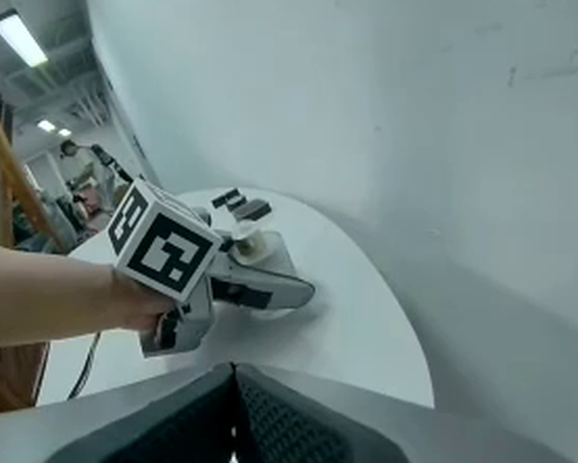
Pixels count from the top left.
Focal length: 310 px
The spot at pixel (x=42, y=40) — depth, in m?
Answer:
2.338 m
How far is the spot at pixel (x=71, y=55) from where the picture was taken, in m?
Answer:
2.700 m
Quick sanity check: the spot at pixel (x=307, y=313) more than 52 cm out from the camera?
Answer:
No
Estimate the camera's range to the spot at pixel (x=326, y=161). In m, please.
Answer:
0.479 m
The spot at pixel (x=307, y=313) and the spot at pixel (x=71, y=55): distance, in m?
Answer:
3.943 m
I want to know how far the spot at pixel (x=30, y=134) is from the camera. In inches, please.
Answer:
118.2 in
